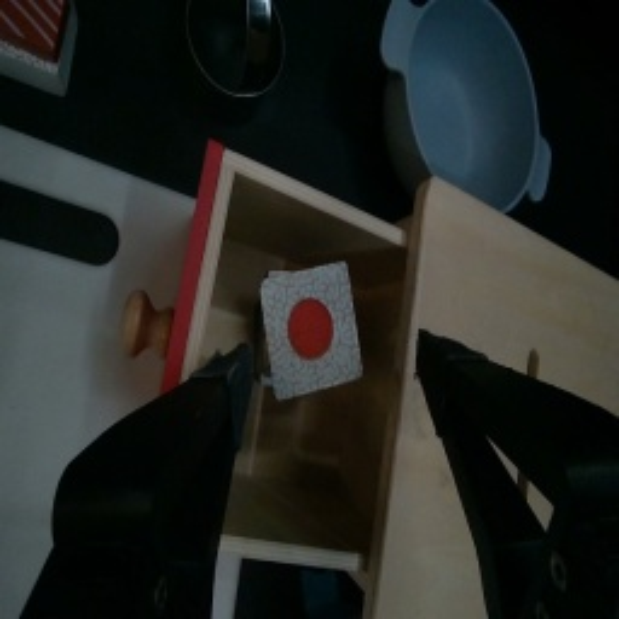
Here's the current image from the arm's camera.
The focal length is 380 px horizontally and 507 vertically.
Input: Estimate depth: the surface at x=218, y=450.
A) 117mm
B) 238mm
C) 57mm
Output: A
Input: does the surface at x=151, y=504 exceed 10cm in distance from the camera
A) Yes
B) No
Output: B
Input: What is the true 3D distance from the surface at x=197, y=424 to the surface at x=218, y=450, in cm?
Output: 2.9cm
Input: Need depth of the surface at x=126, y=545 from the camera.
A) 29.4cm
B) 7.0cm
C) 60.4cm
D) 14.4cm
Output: B
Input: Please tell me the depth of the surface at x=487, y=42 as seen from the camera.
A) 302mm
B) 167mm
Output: A
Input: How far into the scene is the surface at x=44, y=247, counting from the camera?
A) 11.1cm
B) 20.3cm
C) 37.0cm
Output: B
